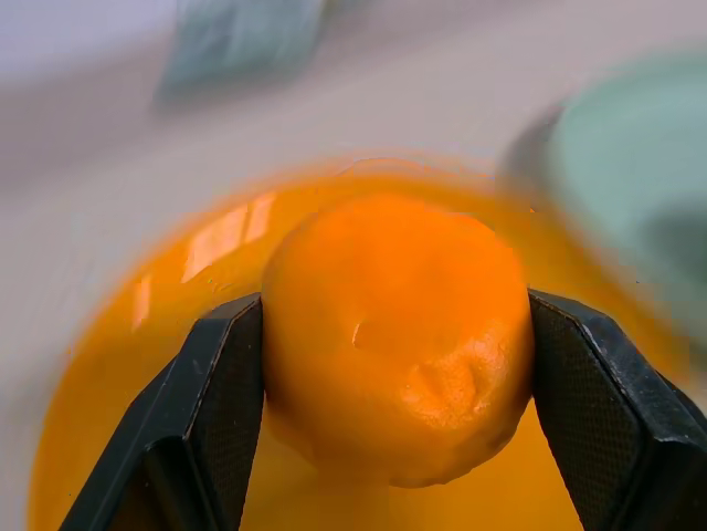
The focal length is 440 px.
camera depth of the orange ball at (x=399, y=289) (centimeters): 8.4
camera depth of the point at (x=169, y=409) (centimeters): 6.2
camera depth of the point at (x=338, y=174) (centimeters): 20.0
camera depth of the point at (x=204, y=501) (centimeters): 6.3
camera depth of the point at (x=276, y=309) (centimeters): 8.7
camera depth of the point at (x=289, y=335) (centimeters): 8.3
